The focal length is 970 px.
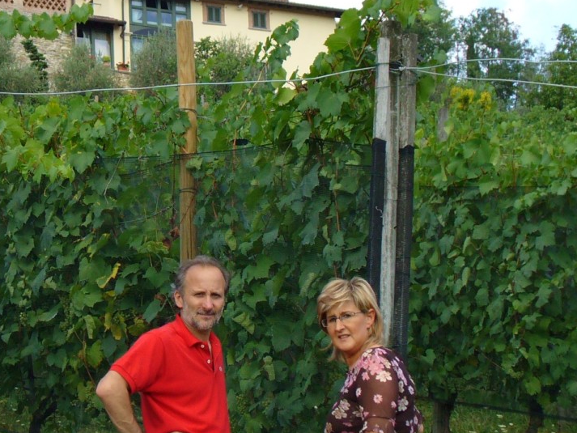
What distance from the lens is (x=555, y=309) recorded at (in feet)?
19.0

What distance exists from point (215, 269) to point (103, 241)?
1.40 metres

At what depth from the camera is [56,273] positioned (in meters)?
4.67

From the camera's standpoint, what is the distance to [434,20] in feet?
12.3

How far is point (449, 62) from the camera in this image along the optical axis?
3507 millimetres

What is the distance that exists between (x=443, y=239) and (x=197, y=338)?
334 cm

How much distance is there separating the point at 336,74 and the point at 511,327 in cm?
273

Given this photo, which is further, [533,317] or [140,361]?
[533,317]

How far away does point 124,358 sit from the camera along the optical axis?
2940 mm

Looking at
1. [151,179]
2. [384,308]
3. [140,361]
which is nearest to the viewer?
[140,361]

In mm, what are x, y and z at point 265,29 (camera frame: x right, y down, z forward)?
(-956, -7846, 40633)

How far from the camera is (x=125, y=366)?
9.54ft

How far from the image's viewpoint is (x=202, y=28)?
39.2m

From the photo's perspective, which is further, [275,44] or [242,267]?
[275,44]

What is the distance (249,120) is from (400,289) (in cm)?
124

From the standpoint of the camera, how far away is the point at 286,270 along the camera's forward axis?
12.9 feet

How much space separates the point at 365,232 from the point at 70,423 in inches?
78.5

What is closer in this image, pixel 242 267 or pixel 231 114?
pixel 242 267

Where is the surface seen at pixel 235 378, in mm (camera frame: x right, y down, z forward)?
(-223, 686, 4076)

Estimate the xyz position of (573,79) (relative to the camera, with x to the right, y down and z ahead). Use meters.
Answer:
(11.51, -5.53, 39.79)

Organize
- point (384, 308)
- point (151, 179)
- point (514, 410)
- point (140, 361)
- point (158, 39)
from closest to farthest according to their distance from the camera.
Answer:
point (140, 361) → point (384, 308) → point (151, 179) → point (514, 410) → point (158, 39)

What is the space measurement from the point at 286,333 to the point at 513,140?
3.68m

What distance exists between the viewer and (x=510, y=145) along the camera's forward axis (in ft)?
23.8
